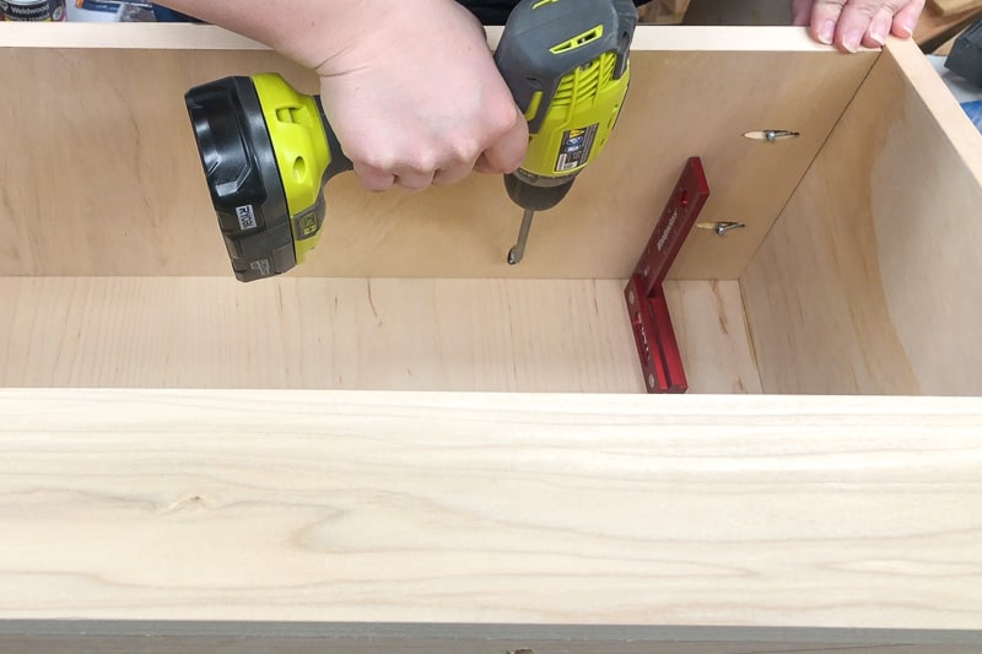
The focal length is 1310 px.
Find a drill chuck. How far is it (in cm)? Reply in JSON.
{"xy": [537, 189], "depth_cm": 87.7}
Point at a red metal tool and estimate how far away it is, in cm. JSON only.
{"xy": [653, 277], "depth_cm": 101.1}
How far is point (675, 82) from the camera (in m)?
0.880
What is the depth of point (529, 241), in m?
1.018
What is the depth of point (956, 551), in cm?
64.5
